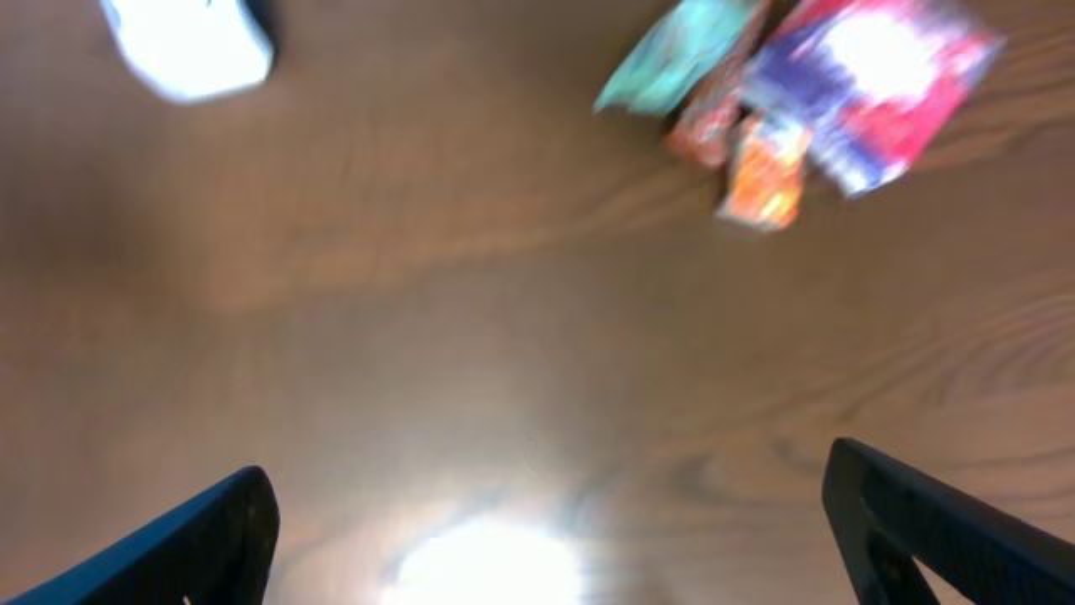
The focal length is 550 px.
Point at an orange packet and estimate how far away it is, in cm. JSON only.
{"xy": [760, 204], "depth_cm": 40.1}
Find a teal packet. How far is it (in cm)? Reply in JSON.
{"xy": [681, 49], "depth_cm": 39.9}
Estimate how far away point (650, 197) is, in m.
0.435
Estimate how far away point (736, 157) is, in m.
0.406
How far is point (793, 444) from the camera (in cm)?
41.2
